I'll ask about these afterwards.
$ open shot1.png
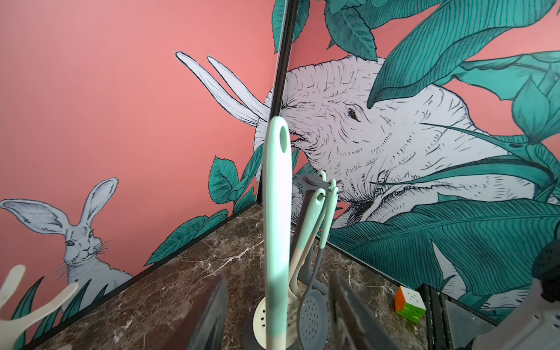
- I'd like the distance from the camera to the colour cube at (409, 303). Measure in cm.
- Looking through the camera, the colour cube at (409, 303) is about 59.8cm away.
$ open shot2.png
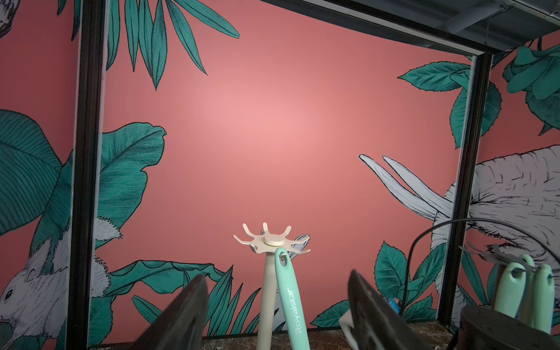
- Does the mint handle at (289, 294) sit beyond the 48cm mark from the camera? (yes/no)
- no
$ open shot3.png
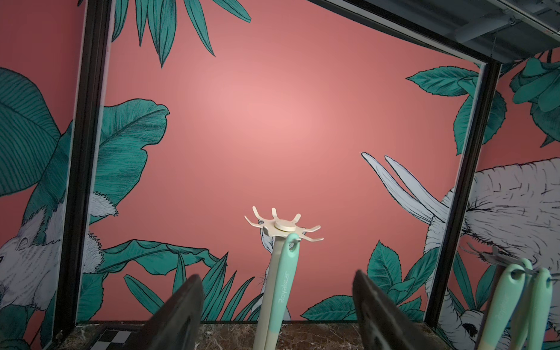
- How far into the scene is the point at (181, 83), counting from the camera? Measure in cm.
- The point at (181, 83) lies at roughly 52.6cm from the camera.
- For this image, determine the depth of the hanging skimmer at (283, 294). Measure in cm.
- The distance from the camera to the hanging skimmer at (283, 294) is 22.0cm.
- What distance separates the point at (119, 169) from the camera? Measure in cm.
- Measured from the camera, the point at (119, 169) is 51.1cm away.
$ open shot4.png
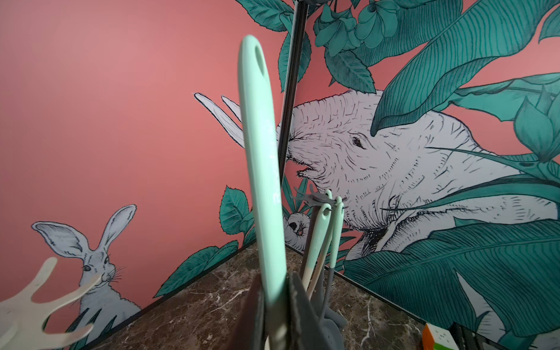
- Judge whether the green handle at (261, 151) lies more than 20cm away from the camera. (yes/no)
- no
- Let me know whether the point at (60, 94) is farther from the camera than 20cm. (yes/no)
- yes
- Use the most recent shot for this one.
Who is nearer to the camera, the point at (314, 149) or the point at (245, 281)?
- Comparing how far the point at (314, 149) and the point at (245, 281) are from the camera, the nearer is the point at (245, 281).
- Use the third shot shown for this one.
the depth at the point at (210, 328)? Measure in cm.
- From the look of it, the point at (210, 328) is 56.9cm from the camera.
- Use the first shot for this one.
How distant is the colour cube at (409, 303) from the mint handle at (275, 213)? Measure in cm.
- A string stretched from the mint handle at (275, 213) to the colour cube at (409, 303) would measure 73.4cm.
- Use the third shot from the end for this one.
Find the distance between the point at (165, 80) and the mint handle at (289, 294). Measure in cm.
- A string stretched from the point at (165, 80) to the mint handle at (289, 294) would measure 57.4cm.
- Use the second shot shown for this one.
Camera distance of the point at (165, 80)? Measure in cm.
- The depth of the point at (165, 80) is 52.8cm.
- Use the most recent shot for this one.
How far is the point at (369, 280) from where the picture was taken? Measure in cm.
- Relative to the camera, the point at (369, 280) sits at a depth of 81.1cm.
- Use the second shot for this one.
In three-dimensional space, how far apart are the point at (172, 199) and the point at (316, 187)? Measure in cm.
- A straight line from the point at (172, 199) to the point at (316, 187) would be 43.3cm long.
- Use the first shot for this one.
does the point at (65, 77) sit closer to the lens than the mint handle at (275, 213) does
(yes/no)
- no
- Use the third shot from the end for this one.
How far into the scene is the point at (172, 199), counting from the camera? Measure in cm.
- The distance between the lens and the point at (172, 199) is 55.8cm.
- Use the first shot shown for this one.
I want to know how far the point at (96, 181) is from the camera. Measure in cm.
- The point at (96, 181) is at a depth of 42.6cm.
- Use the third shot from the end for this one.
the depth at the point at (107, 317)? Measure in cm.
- The camera sees the point at (107, 317) at a depth of 54.0cm.
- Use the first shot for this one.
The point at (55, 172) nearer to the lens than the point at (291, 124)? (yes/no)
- yes
